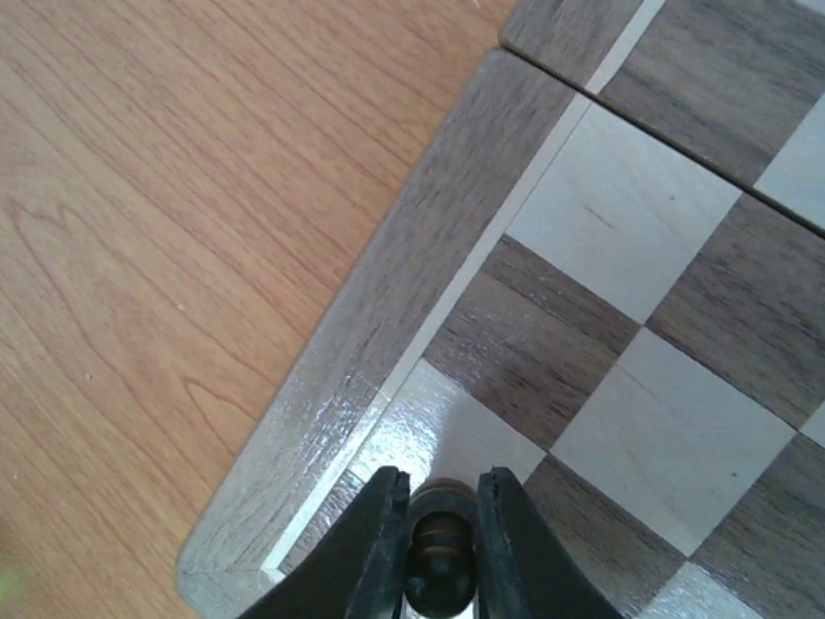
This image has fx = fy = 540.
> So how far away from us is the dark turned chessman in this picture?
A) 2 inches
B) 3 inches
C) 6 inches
B) 3 inches
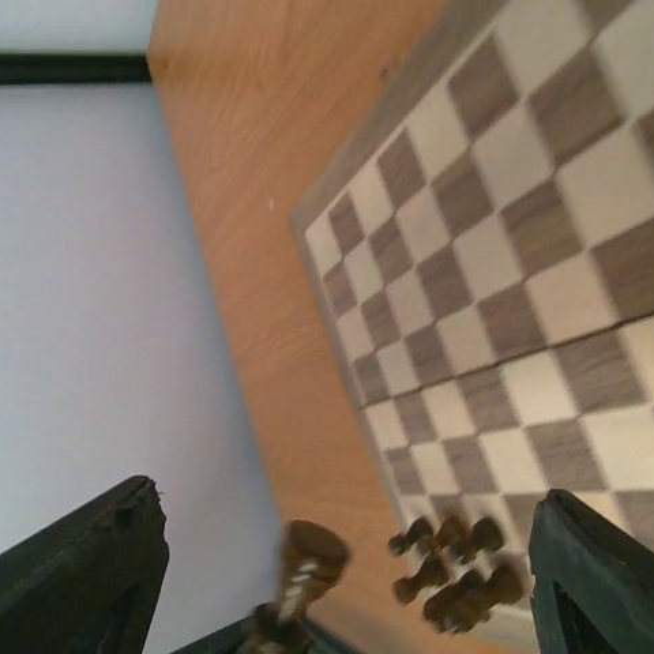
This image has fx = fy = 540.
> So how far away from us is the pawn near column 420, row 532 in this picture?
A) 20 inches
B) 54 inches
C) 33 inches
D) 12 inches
D) 12 inches
